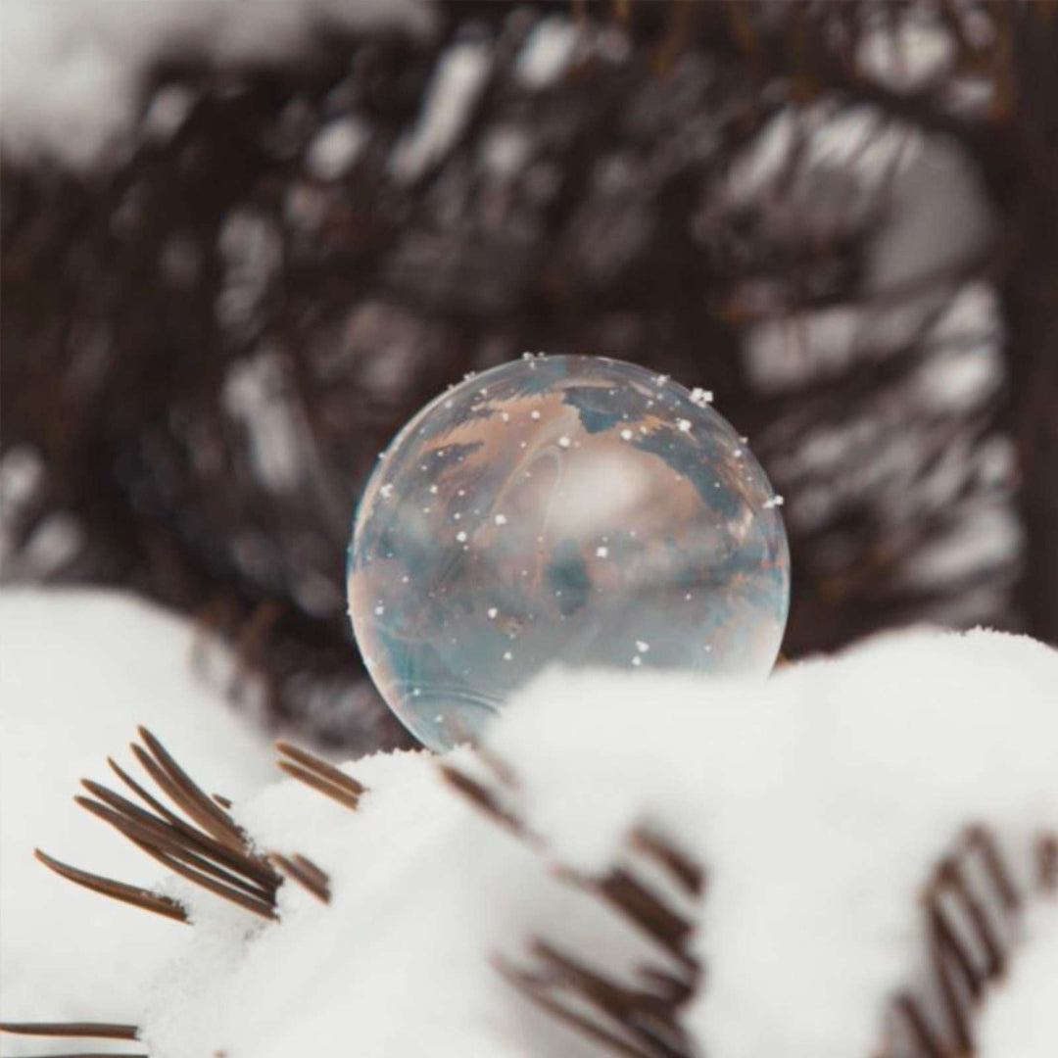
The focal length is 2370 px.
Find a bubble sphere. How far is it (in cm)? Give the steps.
Pixel: (560, 540)
Edges: (348, 587), (774, 495)
Apparent size = sqrt((774 - 348)**2 + (587 - 495)**2) = 436 px
True size ~ 4.5 cm
Depth = focal length * true size / apparent size = 2370 * 4.5 / 436 = 24.5 cm
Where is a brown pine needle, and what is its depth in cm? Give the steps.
Pixel: (116, 889)
Edges: (34, 854), (186, 915)
Apparent size = sqrt((186 - 34)**2 + (915 - 854)**2) = 164 px
True size ~ 1.6 cm
Depth = focal length * true size / apparent size = 2370 * 1.6 / 164 = 23.1 cm
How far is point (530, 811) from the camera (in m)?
0.19
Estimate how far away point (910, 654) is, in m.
0.20
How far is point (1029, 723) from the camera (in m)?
0.19
